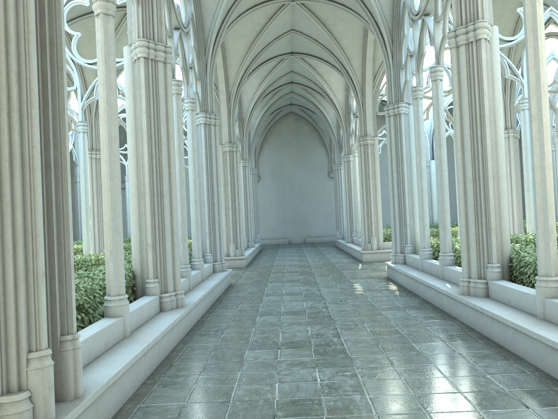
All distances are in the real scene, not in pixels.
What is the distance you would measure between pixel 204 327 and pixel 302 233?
21.7 meters

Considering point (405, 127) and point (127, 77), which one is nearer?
point (127, 77)

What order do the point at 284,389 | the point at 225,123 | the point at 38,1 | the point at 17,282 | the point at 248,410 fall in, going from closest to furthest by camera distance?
the point at 17,282 → the point at 38,1 → the point at 248,410 → the point at 284,389 → the point at 225,123

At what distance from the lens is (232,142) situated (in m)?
16.0

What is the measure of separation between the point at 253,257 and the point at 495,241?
539 inches

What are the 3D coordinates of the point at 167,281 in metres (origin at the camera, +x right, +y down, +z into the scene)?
(-1.55, 0.99, 6.70)

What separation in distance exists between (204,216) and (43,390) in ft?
27.3

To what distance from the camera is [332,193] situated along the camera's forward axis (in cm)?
2864

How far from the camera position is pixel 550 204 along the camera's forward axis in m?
5.03

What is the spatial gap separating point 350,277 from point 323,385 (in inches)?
297

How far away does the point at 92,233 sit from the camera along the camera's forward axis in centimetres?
1589

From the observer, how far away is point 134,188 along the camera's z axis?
22.2ft

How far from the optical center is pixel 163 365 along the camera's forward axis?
17.3 ft

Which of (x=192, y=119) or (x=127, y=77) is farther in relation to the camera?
(x=192, y=119)

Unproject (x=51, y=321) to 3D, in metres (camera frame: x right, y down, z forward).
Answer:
(-1.57, 0.77, 3.33)

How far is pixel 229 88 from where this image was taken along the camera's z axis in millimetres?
15819

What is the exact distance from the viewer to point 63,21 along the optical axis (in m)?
3.47

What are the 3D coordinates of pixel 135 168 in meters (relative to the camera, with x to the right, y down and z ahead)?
(-2.01, -0.58, 6.75)

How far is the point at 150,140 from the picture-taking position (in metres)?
6.60

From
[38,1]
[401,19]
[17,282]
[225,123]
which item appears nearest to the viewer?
[17,282]

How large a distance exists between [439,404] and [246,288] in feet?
24.1

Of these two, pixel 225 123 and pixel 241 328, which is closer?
pixel 241 328

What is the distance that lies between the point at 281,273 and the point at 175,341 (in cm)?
750
